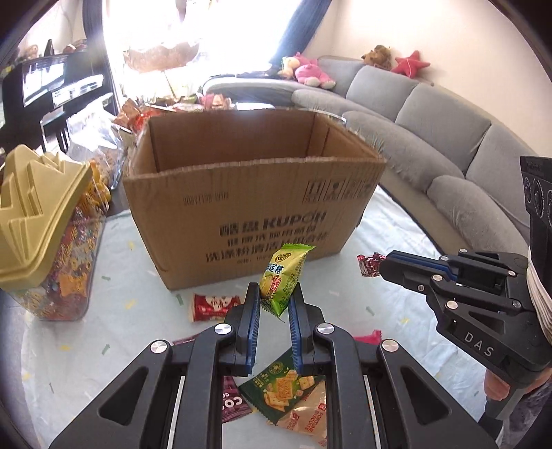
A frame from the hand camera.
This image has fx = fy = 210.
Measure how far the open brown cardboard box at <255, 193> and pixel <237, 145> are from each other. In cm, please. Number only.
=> 14.4
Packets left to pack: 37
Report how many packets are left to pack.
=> There are 37 packets left to pack.
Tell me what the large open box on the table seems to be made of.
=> It seems to be made of brown cardboard.
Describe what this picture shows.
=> A black gripper holds a small yellow and green packet in front of an open cardboard box on a white table scattered with other packets, while a second black gripper reaches in from the right and a grey sofa with plush toys stands behind.
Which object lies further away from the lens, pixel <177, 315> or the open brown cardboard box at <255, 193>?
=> pixel <177, 315>
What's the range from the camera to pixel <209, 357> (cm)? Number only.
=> 6.2
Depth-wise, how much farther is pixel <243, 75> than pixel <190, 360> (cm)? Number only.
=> 145.3
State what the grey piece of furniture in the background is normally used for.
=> It is a sofa, normally used for sitting or lounging on.
